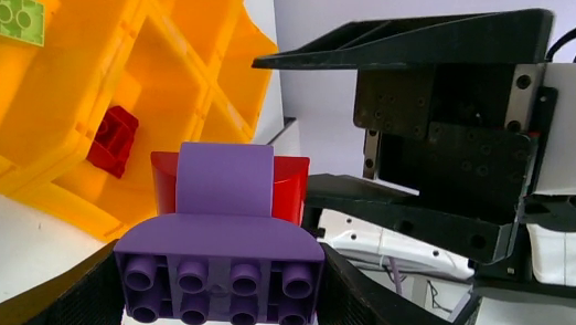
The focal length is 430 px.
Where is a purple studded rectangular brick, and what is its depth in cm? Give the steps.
Position in the image: (193, 269)
Edges: (120, 266), (320, 275)
Apparent span = sqrt((320 - 120)^2 + (275 - 266)^2) = 200 px
Real span ≈ 6.0 cm
Depth = focal length * real span / apparent span = 430 * 6.0 / 200 = 12.9 cm
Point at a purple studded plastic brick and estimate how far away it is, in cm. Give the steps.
Position in the image: (223, 178)
Edges: (178, 177), (273, 181)
Apparent span = sqrt((273 - 178)^2 + (181 - 177)^2) = 95 px
Real span ≈ 3.1 cm
Depth = focal length * real span / apparent span = 430 * 3.1 / 95 = 14.0 cm
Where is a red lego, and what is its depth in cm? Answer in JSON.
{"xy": [113, 142], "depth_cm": 36.2}
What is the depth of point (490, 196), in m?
0.205
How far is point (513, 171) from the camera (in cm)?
19.5
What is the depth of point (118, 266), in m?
0.129
